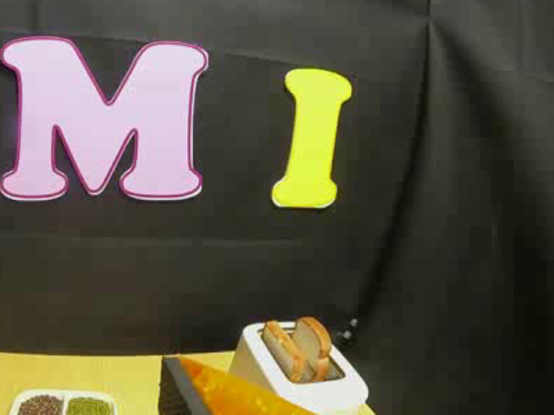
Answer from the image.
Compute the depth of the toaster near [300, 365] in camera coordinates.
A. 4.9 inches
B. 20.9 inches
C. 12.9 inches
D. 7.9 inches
B
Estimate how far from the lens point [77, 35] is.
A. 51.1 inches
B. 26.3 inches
B
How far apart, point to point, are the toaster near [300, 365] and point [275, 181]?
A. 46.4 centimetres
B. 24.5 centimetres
A
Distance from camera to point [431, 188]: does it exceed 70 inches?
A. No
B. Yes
A
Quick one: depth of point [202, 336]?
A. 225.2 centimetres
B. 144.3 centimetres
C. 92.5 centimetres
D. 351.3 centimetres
C
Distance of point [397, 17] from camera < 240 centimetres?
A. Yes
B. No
A
